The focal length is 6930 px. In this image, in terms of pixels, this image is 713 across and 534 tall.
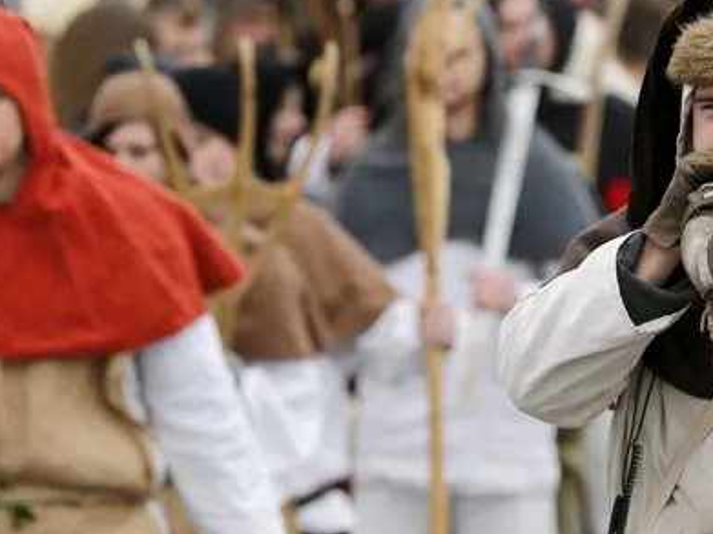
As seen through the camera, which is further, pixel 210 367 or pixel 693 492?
pixel 210 367

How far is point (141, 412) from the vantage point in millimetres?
12671

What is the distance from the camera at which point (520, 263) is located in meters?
16.3

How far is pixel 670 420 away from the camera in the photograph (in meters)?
9.64

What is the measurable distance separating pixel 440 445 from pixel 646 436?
227 inches

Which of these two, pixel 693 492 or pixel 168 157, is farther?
pixel 168 157

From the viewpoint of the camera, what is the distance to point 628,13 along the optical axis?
20.1 metres

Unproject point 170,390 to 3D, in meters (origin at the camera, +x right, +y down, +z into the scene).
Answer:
(-0.34, 0.23, 12.60)

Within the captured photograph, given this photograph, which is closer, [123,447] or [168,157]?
[123,447]

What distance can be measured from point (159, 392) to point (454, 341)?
308 centimetres

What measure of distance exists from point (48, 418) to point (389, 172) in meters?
4.13

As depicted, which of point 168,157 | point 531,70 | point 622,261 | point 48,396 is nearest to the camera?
point 622,261

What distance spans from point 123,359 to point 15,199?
35 cm

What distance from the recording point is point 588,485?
17776 millimetres

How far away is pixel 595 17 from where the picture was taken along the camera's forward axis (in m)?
21.6

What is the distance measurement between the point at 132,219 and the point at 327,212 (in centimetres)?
398

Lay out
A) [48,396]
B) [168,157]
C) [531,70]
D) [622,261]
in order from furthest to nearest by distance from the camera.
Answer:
[531,70], [168,157], [48,396], [622,261]

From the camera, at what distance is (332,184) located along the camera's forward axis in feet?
60.7

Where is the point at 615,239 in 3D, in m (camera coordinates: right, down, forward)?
(0.36, -0.04, 9.64)

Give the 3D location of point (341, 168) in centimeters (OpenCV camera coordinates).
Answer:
(-4, -27, 1885)

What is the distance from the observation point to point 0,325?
40.3 feet

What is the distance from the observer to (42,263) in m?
12.4

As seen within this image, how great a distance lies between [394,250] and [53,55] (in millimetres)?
1635
